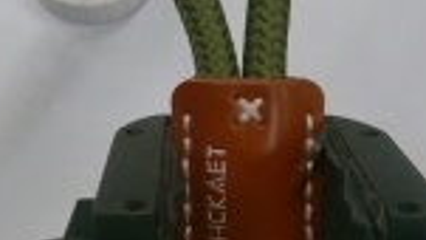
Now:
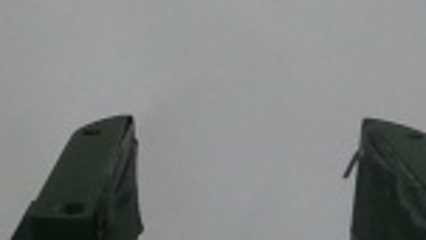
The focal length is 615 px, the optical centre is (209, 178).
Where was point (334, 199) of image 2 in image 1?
out of view
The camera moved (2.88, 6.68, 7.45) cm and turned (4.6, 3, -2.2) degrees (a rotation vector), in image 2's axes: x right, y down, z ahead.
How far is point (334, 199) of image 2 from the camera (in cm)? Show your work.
In image 1: out of view, so can't triangulate
Estimated depth ≈ 19.0 cm
